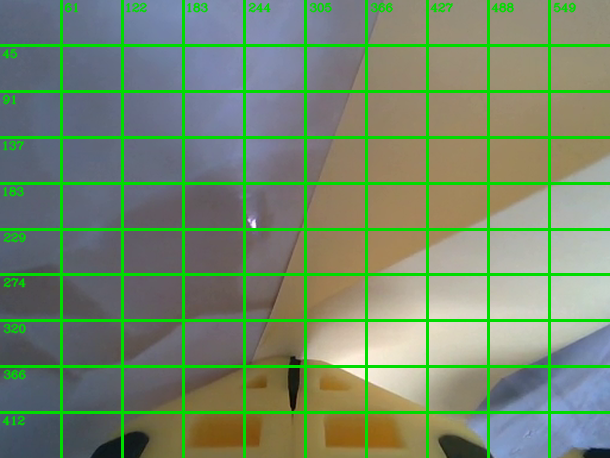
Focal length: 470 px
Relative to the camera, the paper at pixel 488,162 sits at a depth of 9.3 cm.
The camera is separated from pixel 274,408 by 7.2 cm.
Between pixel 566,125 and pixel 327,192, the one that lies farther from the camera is pixel 566,125.
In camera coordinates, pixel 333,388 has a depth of 8.1 cm.
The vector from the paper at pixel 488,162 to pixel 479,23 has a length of 2.7 cm.
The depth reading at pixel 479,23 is 7.7 cm.
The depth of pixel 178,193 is 6.3 cm.
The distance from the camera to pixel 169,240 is 6.6 cm.
